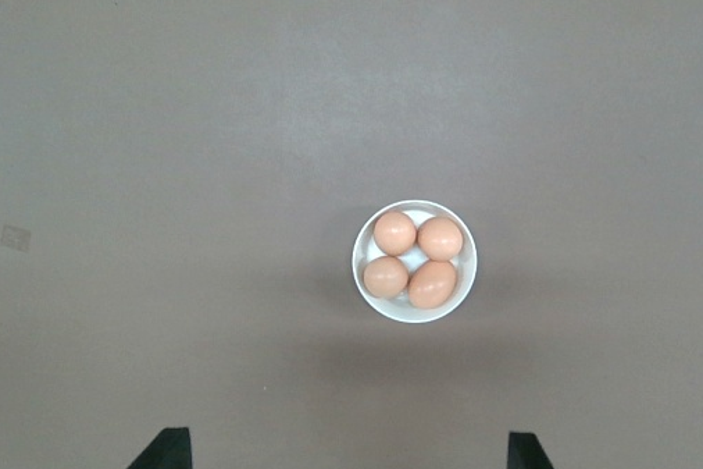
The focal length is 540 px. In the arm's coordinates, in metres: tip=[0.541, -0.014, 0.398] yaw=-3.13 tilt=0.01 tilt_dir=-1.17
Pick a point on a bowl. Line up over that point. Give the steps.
Bowl: pixel (360, 266)
Where the gripper would land: (376, 270)
Gap right in the picture ≈ -0.016 m
Gap up in the picture ≈ 0.002 m
Picture right, in the arm's axes = (cos(yaw), sin(yaw)) = (cos(-3.13), sin(-3.13)) = (-1.000, -0.012)
Picture up, in the arm's axes = (-sin(yaw), cos(yaw)) = (0.012, -1.000)
Move = gap right * picture right + gap up * picture up = -0.016 * (-1.000, -0.012) + 0.002 * (0.012, -1.000) = (0.016, -0.002) m
Target = tip + move = (0.541, -0.014) + (0.016, -0.002) = (0.557, -0.016) m
Length of the move = sqrt(0.016^2 + (-0.002)^2) = 0.016 m
Lined up before the move (within 0.02 m)? 0.016 < 0.02, so yes
